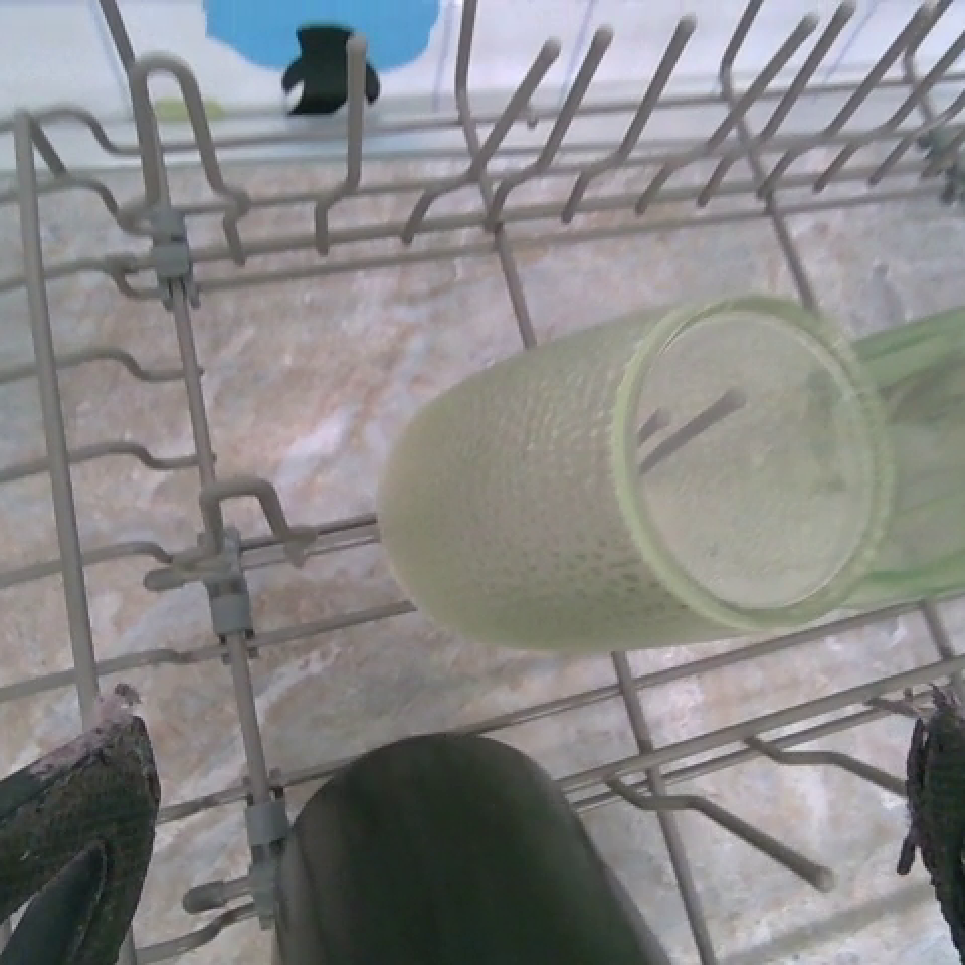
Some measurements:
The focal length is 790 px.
Q1. up or down, gripper frame, gripper line to the pale green tumbler near (626, 475), how far
Reply in plain English.
A1. Aligning the fingers with the pale green tumbler near (626, 475), as seen in the wrist camera, takes a vertical move of 1.7 cm up.

Q2. teleop check: sideways distance from claw to the pale green tumbler near (626, 475)? Reply in plain English.
A2. The left/right displacement of the pale green tumbler near (626, 475) relative to the tool tip is 1.4 cm right.

